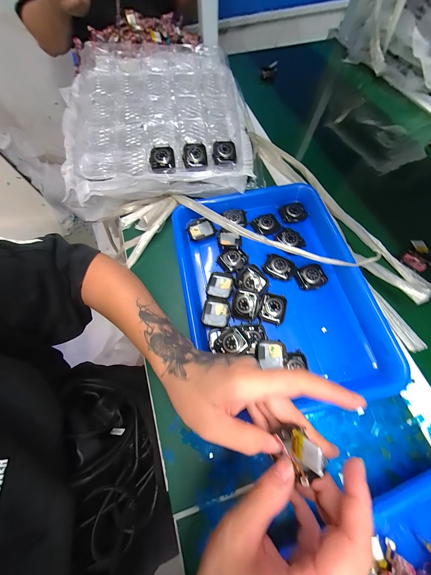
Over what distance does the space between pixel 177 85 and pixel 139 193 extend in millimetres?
220

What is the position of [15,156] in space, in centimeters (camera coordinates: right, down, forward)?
(-93.7, -61.2, 94.5)

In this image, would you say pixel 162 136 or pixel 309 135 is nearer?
pixel 162 136

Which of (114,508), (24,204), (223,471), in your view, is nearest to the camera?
(223,471)

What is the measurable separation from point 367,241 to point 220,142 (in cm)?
27.4

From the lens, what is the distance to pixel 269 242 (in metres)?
0.29

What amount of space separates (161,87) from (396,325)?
0.56 m

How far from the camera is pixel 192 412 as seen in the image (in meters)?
0.16

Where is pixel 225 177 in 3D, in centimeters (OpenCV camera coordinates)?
(1.5, -17.4, 31.9)

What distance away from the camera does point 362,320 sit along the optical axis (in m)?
0.28

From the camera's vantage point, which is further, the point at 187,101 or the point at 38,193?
the point at 38,193

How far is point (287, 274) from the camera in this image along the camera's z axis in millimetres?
307

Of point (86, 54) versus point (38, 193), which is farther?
point (38, 193)

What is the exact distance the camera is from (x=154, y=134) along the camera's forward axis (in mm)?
336

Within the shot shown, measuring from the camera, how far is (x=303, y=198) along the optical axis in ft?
1.15

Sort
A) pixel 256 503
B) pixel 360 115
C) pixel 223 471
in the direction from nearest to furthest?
pixel 256 503
pixel 223 471
pixel 360 115

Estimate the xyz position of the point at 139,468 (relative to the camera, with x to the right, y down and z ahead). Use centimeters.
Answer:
(-11.8, 28.0, 31.1)

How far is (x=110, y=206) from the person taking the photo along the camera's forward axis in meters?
0.34

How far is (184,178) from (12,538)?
1.422ft

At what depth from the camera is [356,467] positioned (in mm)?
142

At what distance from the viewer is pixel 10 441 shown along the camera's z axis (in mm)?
195

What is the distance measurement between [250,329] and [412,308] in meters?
0.53

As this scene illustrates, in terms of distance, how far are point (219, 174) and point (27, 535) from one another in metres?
0.46
